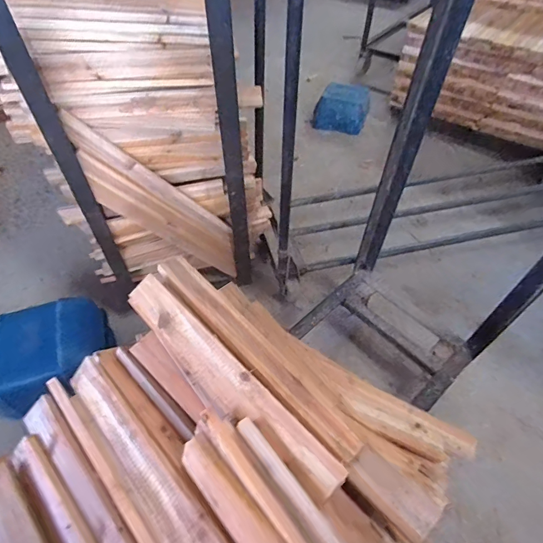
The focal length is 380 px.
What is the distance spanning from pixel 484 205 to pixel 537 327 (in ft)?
2.208

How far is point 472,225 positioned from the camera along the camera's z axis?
191.2 centimetres

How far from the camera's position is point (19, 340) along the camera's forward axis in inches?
46.27

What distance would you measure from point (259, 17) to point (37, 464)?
1.213 meters

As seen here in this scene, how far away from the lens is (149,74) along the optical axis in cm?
88.0

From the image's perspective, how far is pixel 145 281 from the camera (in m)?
0.761

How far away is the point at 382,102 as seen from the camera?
100.91 inches

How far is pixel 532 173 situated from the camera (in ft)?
6.477

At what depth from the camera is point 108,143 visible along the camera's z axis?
95.2cm

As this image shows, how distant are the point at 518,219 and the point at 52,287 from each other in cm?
211.8

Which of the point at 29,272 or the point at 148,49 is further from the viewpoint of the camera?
the point at 29,272

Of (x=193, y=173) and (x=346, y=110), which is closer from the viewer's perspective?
(x=193, y=173)

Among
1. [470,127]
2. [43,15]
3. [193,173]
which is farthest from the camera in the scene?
[470,127]

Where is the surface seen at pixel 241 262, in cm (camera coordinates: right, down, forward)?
(-11.6, -3.2, 141.7)

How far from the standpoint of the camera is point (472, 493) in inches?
45.88

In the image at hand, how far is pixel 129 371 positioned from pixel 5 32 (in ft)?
2.251

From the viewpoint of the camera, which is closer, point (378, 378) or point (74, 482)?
point (74, 482)

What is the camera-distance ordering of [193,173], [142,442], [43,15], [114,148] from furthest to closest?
1. [193,173]
2. [114,148]
3. [43,15]
4. [142,442]

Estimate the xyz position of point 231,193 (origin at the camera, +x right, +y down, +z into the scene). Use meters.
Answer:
(-0.124, -0.229, 1.137)

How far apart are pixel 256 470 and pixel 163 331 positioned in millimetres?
304

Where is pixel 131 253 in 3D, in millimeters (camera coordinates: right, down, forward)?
(-467, -57, 1230)

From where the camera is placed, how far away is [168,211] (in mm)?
1145

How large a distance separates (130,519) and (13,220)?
1900mm
